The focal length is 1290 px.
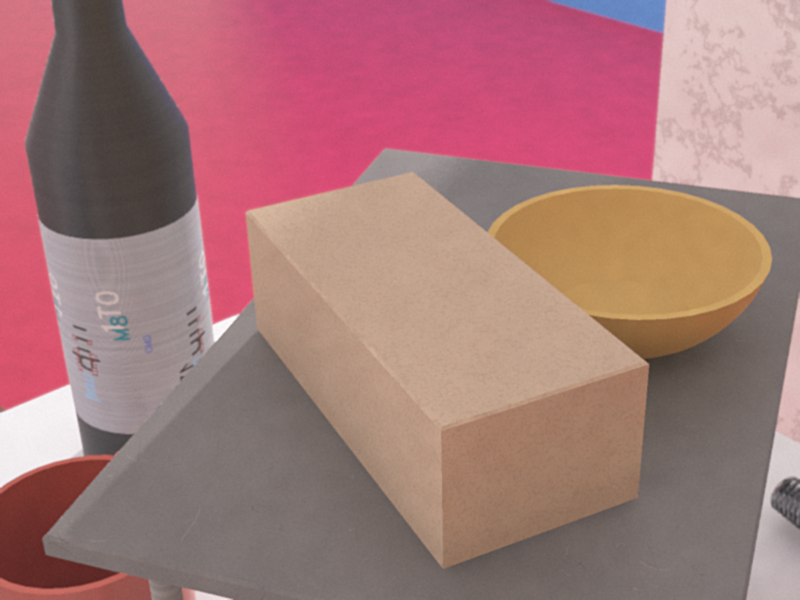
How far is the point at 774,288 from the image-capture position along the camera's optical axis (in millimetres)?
475

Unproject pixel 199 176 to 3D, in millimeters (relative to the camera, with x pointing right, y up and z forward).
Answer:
(-502, 309, 3231)

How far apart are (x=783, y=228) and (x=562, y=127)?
296.3 cm

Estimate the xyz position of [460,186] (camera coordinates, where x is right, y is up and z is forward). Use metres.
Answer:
(0.026, 0.049, 0.557)

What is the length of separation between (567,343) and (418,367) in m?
0.043

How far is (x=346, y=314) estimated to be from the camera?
0.375 metres

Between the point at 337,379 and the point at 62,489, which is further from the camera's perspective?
the point at 62,489

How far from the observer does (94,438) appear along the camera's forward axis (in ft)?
2.156

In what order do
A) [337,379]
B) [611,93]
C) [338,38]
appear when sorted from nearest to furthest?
[337,379] < [611,93] < [338,38]

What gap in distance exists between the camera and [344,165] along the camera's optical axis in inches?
128.47

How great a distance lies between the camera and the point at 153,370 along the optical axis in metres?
0.630

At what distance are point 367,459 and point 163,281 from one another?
0.837ft

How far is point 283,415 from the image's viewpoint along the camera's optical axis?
0.414 metres

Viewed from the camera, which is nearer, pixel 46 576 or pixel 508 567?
pixel 508 567

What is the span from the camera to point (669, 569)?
348 millimetres

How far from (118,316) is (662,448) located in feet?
1.008

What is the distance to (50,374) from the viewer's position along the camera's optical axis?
2.473m
